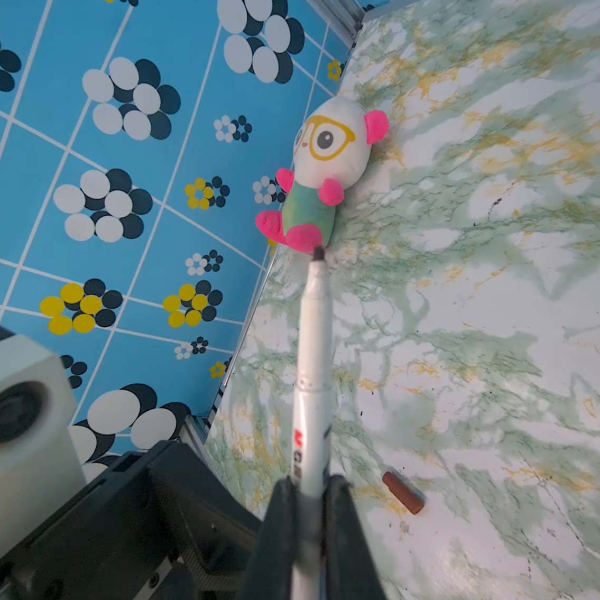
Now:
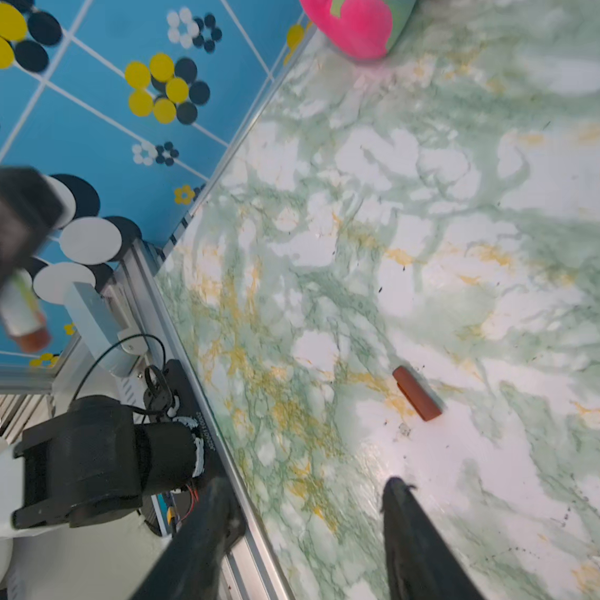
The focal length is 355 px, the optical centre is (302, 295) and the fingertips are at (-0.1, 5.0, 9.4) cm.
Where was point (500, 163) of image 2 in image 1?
[410, 302]
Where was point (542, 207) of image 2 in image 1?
[443, 327]
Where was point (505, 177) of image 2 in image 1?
[416, 311]
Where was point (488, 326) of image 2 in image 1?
[436, 423]
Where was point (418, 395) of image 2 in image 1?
[405, 493]
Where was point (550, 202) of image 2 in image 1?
[446, 323]
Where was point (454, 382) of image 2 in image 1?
[426, 475]
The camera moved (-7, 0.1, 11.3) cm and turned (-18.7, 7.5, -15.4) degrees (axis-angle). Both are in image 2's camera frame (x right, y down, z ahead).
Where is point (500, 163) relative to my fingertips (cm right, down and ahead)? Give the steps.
Match in image 1: (410, 302)
Lens distortion: small
Without the rotation = (410, 302) rotated by (18.7, -7.5, 15.4) degrees = (374, 209)
Shift in x = 374 - 500 = -126 px
Pixels from centre = 374 - 302 = 72 px
Depth = (focal length * move right - pixels from centre * move ahead) / shift = (355 * (-7) - 72 * 11.3) / (-126) = (-2485 - 813.6) / (-126) = -3298.6 / (-126) = 26.2 cm
Right of the camera: about 14.6 cm
Down from the camera: about -9.2 cm
Offset = (right, down, depth) - fingertips = (14.6, -9.2, 26.2) - (-0.1, 5.0, 9.4) = (14.7, -14.2, 16.8) cm
Would closing now pinch that exact spot? no
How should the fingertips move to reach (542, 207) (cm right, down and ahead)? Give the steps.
Match in image 1: (443, 327)
Lens distortion: small
Without the rotation = (443, 327) rotated by (18.7, -7.5, 15.4) degrees = (395, 241)
Shift in x = 395 - 542 = -147 px
Pixels from centre = 395 - 302 = 93 px
Depth = (focal length * move right - pixels from centre * move ahead) / shift = (355 * (-7) - 93 * 11.3) / (-147) = (-2485 - 1050.9) / (-147) = -3535.9 / (-147) = 24.1 cm
Right of the camera: about 16.3 cm
Down from the camera: about -5.6 cm
Offset = (right, down, depth) - fingertips = (16.3, -5.6, 24.1) - (-0.1, 5.0, 9.4) = (16.4, -10.6, 14.7) cm
Would closing now pinch that exact spot? no
